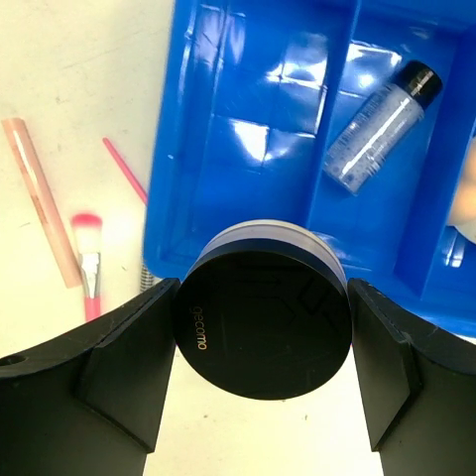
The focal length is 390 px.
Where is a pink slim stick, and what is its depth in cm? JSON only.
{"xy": [42, 198], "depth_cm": 28.6}
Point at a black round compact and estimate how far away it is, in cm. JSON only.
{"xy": [260, 321], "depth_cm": 12.6}
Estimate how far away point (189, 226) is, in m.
0.28
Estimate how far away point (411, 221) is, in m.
0.29
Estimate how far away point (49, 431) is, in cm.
6.5
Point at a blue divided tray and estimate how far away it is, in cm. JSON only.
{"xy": [186, 149], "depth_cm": 22.9}
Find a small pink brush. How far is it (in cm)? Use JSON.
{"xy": [89, 260], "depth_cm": 30.3}
